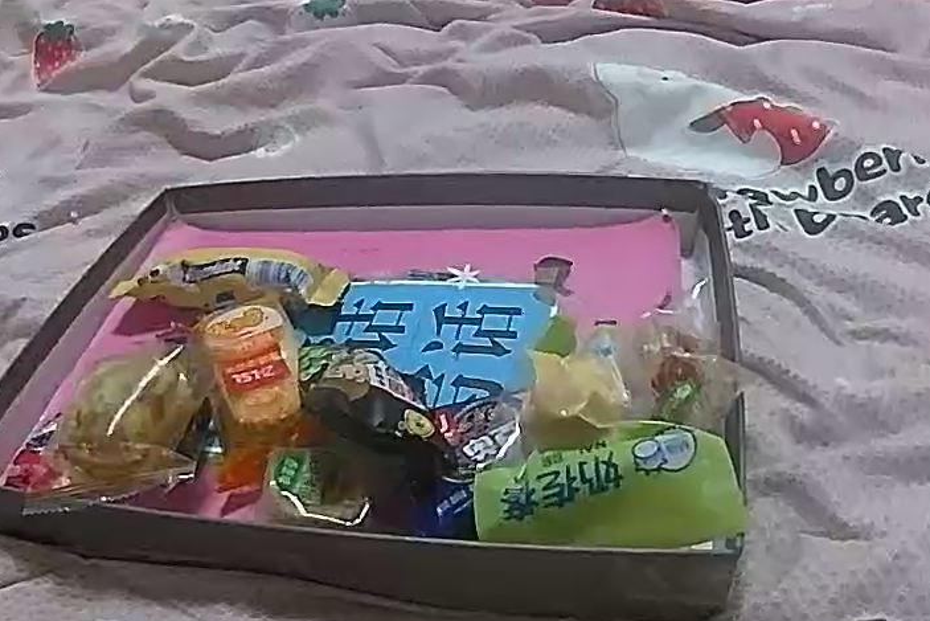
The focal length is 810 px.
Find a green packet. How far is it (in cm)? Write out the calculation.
Location: (606, 483)
Edge pixels: (474, 484), (738, 484)
Apparent size = 738 - 474 = 264 px
Actual size ≈ 7.9 cm
Distance from the camera = focal length * actual size / apparent size = 810 * 7.9 / 264 = 24.2 cm
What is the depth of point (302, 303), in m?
0.36
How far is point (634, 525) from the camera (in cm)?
23.1
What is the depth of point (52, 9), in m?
0.66
